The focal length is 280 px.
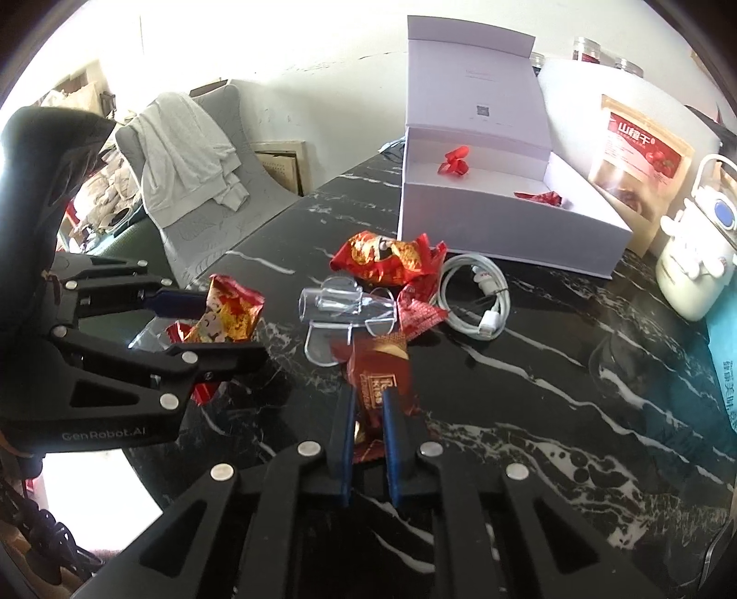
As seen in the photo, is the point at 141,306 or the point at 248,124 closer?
the point at 141,306

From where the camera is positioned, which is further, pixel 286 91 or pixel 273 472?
pixel 286 91

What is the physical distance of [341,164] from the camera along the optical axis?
0.79m

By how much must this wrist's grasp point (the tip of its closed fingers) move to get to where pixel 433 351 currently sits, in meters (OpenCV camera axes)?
(0.039, -0.017, 0.037)

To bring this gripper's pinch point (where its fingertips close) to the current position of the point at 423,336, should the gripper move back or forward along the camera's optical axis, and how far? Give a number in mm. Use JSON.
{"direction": "forward", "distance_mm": 45}

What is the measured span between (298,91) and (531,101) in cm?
69.3

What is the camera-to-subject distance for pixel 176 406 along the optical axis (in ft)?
0.25

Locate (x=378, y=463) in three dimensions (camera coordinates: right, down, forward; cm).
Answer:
(0.6, 7.1, 12.6)

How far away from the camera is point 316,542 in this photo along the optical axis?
0.331ft

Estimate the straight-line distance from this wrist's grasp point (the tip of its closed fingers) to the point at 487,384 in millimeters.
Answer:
72

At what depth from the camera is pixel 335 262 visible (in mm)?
182

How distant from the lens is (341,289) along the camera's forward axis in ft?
0.56

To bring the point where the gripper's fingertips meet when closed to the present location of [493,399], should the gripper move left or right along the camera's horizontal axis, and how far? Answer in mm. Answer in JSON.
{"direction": "right", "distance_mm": 71}

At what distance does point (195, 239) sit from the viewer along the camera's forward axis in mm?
666

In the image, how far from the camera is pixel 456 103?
30.8 centimetres

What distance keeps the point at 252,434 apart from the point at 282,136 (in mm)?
993

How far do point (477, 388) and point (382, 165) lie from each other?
337 mm

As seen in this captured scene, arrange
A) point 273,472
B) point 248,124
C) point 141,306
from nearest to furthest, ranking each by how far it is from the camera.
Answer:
1. point 273,472
2. point 141,306
3. point 248,124

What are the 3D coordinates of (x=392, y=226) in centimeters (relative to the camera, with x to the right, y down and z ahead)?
(2.4, -8.6, 25.4)

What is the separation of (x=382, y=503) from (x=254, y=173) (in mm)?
952

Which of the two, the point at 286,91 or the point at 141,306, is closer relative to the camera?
the point at 141,306

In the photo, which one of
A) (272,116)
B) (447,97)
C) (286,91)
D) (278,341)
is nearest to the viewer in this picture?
(278,341)

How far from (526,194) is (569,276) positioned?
0.14 metres

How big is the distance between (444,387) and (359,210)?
0.662 feet

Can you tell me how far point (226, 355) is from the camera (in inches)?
4.76

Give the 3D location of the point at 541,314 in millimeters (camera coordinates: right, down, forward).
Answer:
(129, -3, 181)

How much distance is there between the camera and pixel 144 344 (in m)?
0.18
